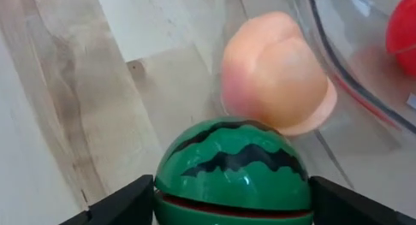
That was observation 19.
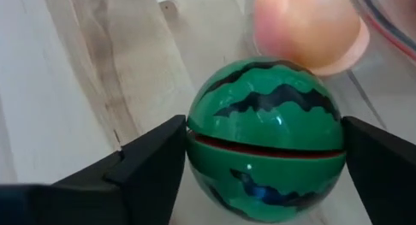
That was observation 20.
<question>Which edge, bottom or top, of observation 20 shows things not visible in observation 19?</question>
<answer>bottom</answer>
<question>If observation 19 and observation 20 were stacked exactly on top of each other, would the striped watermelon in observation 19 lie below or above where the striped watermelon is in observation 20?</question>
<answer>below</answer>
